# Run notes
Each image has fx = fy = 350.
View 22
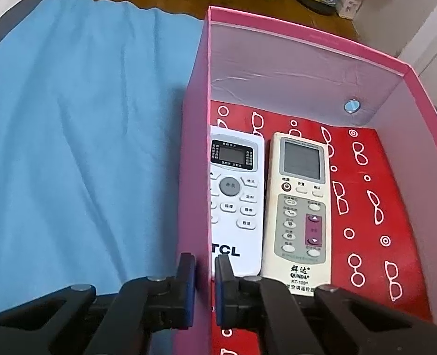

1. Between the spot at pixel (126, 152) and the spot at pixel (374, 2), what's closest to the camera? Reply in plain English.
the spot at pixel (126, 152)
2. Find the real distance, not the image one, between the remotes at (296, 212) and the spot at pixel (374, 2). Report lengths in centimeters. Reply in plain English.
My estimate is 158.6 centimeters.
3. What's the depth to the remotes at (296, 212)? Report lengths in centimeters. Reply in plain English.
The depth is 26.5 centimeters.
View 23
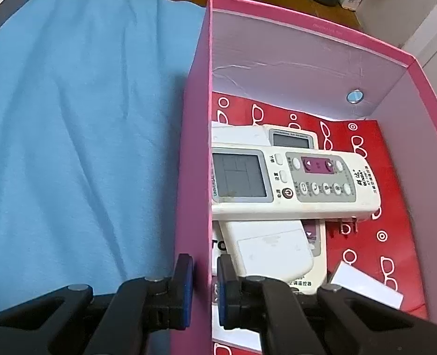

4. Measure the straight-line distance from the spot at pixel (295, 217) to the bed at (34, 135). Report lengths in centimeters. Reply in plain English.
Estimated: 21.3 centimeters.
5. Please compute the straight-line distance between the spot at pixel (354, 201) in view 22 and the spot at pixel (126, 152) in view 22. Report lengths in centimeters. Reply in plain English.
The distance is about 20.3 centimeters.
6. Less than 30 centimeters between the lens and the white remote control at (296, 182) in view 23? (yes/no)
yes
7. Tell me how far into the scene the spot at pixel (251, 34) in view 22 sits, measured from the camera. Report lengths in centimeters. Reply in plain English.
Roughly 27.7 centimeters from the viewpoint.
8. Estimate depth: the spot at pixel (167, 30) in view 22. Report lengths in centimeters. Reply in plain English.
That's 40.3 centimeters.
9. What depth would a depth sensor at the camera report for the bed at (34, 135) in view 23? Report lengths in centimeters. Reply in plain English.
25.8 centimeters, roughly.
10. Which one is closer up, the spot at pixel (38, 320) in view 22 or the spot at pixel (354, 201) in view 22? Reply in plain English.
Pretty sure it's the spot at pixel (38, 320) in view 22.
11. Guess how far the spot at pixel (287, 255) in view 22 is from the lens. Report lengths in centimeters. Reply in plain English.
It's 24.4 centimeters away.
